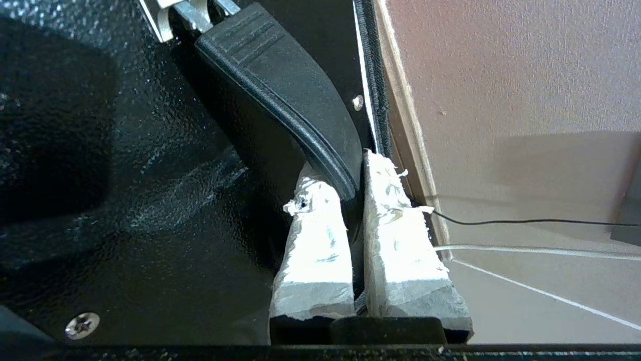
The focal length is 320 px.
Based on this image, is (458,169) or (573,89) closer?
(573,89)

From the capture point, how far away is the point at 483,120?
0.349m

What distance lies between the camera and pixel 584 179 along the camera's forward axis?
323mm

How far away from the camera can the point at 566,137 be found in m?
0.307

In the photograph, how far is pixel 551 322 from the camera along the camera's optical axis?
0.505 meters

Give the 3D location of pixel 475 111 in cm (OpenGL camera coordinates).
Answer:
(16.6, 7.5, -34.8)

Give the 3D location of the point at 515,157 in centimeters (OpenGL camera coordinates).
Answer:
(21.5, 2.5, -35.7)

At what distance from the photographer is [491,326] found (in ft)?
2.048

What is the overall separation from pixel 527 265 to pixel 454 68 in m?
0.307

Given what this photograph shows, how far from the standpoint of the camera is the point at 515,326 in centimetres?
57.4

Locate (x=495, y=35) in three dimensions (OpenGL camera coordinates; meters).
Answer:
(0.156, 0.130, -0.289)

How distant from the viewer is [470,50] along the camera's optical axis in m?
0.310

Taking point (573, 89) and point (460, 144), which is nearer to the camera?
point (573, 89)

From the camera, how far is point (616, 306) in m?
0.404

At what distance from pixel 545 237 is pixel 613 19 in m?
0.263

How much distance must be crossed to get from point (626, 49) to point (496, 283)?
39.5 cm

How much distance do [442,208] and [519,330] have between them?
300 millimetres

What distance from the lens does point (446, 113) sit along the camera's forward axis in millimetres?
372

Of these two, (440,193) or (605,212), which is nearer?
(605,212)

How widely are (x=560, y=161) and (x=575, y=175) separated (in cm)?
2.1

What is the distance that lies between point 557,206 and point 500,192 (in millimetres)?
60
